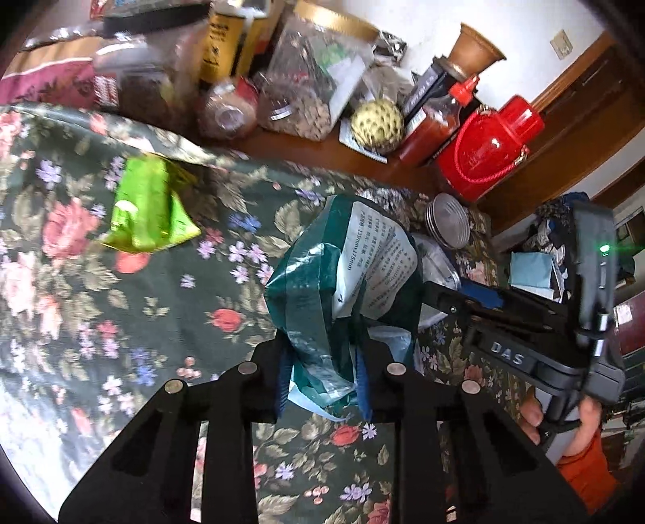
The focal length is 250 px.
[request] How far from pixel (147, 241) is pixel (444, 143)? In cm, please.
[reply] ~37.1 centimetres
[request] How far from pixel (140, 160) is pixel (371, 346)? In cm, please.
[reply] ~20.4 centimetres
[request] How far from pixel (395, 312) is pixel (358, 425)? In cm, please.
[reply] ~11.1 centimetres
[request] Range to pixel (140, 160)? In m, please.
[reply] ~0.145 metres
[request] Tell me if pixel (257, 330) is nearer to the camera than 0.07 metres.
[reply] nope
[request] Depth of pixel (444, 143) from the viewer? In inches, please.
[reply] ~11.8 inches
